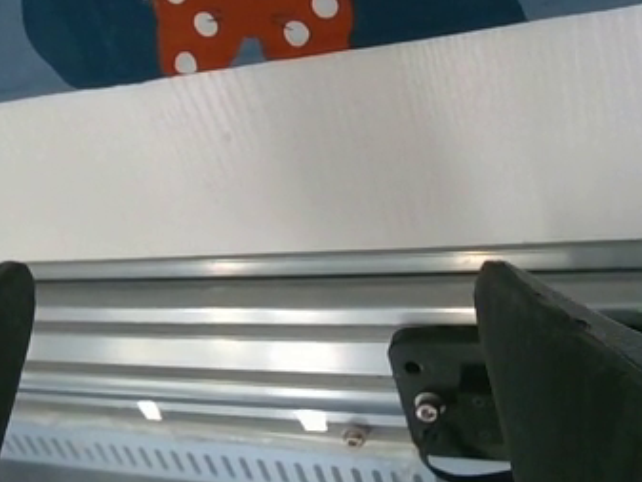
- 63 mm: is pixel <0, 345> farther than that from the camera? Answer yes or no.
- Yes
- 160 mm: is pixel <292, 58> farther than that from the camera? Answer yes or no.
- Yes
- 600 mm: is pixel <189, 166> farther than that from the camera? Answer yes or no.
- No
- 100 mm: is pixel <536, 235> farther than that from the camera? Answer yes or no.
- Yes
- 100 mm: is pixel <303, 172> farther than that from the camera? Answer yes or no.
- Yes
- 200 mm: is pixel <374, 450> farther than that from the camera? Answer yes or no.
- Yes
